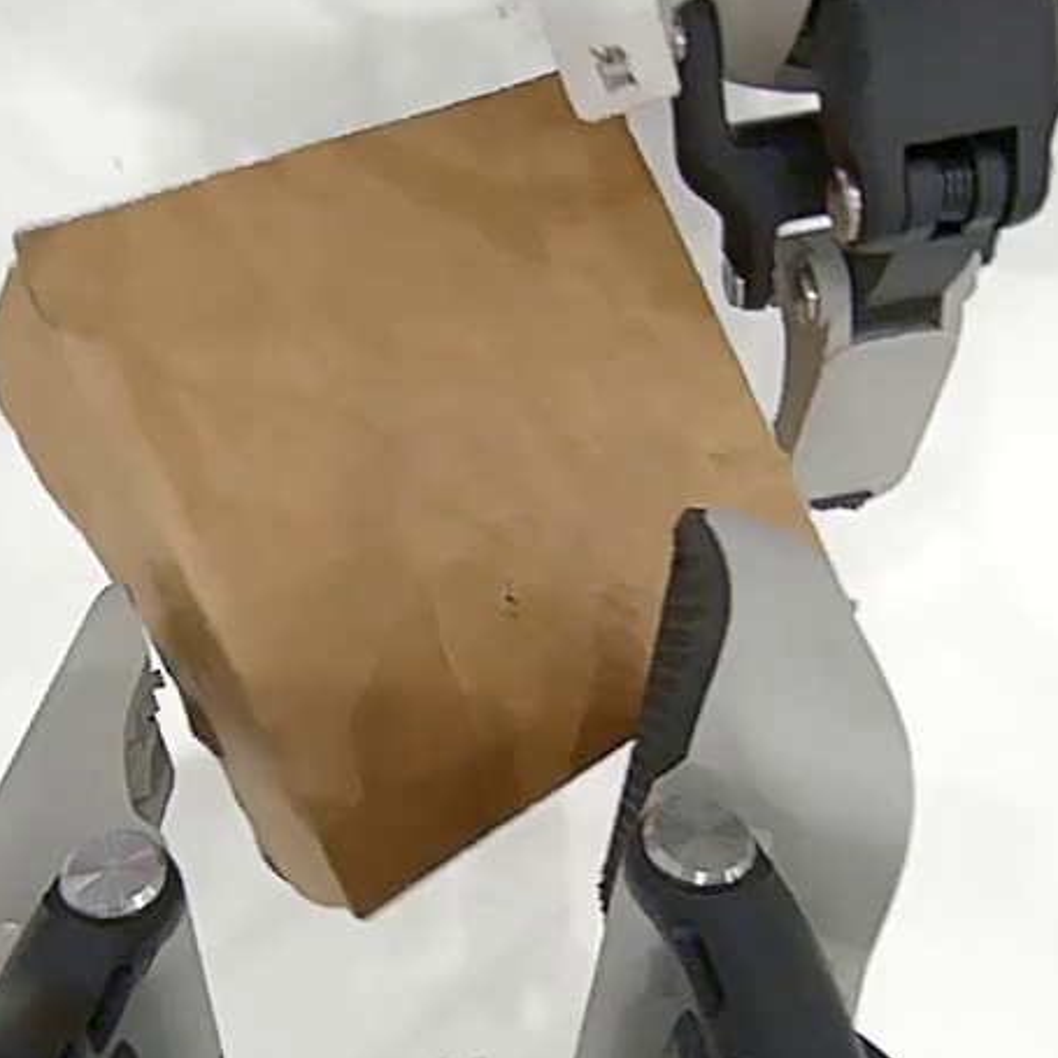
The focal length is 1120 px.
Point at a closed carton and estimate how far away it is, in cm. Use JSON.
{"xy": [375, 412], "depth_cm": 12.1}
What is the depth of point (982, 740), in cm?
23.4
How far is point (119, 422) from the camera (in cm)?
11.1
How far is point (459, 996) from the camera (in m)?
0.222
